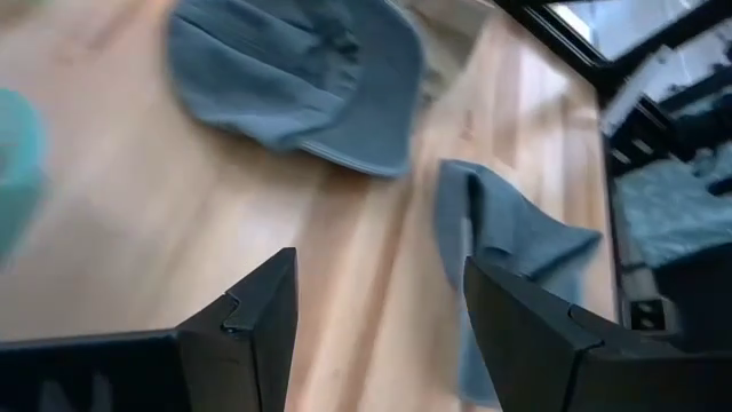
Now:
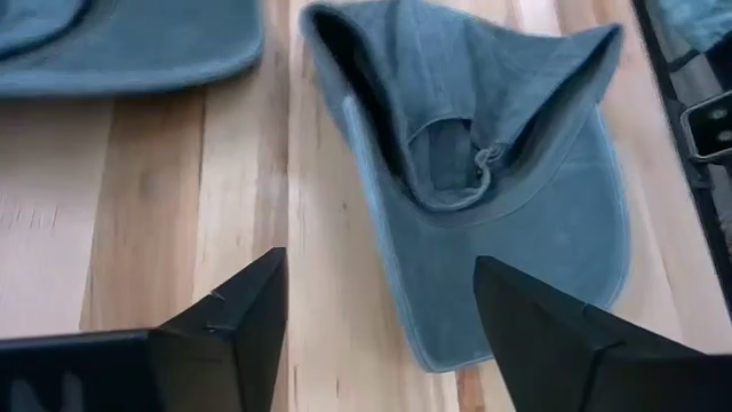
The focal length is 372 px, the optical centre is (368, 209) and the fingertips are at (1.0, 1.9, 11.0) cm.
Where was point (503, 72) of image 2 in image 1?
[530, 233]
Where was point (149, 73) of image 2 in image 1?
[357, 160]
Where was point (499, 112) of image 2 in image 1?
[522, 255]
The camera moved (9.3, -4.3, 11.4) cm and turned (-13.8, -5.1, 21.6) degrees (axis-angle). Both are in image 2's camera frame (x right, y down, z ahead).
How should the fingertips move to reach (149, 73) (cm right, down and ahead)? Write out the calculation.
Match in image 1: (357, 160)
Lens distortion: small
Without the rotation = (357, 160) rotated by (13.8, 5.1, -21.6) degrees = (354, 68)
Shift in x = 354 - 149 = 205 px
Pixels from centre = 354 - 368 = -14 px
Depth = (focal length * move right - pixels from centre * move ahead) / shift = (372 * 9.3 - (-14) * 11.4) / 205 = (3459.6 - (-159.6)) / 205 = 3619.2 / 205 = 17.7 cm
Right of the camera ~ -10.6 cm
Down from the camera ~ -6.5 cm
Offset = (right, down, depth) - fingertips = (-10.6, -6.5, 17.7) - (1.0, 1.9, 11.0) = (-11.6, -8.4, 6.7) cm
Would the fingertips close on that exact spot? no
